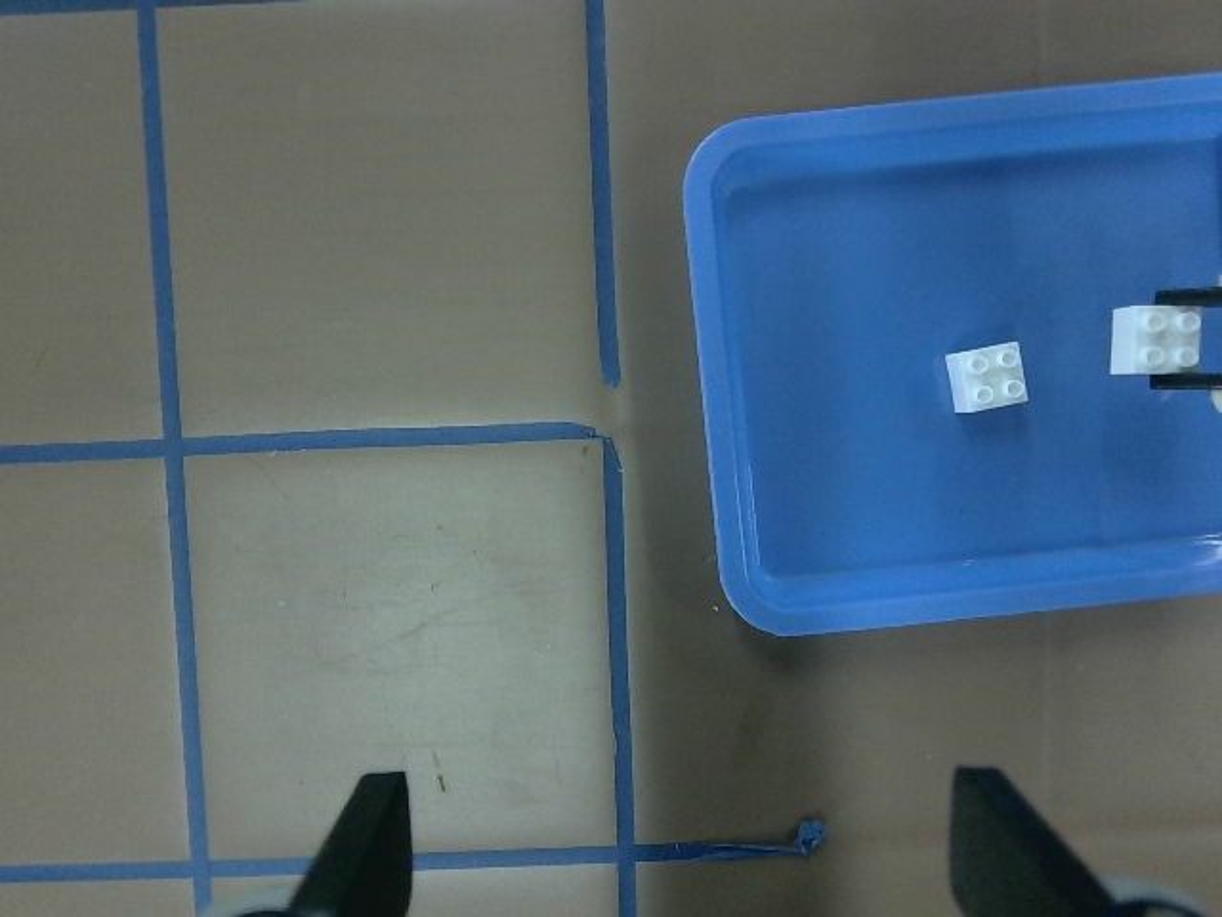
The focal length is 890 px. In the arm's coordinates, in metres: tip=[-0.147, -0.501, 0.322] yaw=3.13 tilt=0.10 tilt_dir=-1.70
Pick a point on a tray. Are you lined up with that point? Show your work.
Tray: pixel (867, 243)
Where the gripper would land: (637, 557)
Offset right in the picture ≈ 0.128 m
Offset up in the picture ≈ 0.168 m
Picture right, in the arm's axes = (cos(yaw), sin(yaw)) = (cos(3.13), sin(3.13)) = (-1.000, 0.012)
Picture up, in the arm's axes = (-sin(yaw), cos(yaw)) = (-0.012, -1.000)
Move = offset right × picture right + offset up × picture up = 0.128 × (-1.000, 0.012) + 0.168 × (-0.012, -1.000) = (-0.130, -0.166) m
Target = tip + move = (-0.147, -0.501) + (-0.130, -0.166) = (-0.277, -0.667) m
Length of the move = √((-0.130)² + (-0.166)²) = 0.211 m
Lined up (within 0.02 m)? 0.211 ≥ 0.02, so no
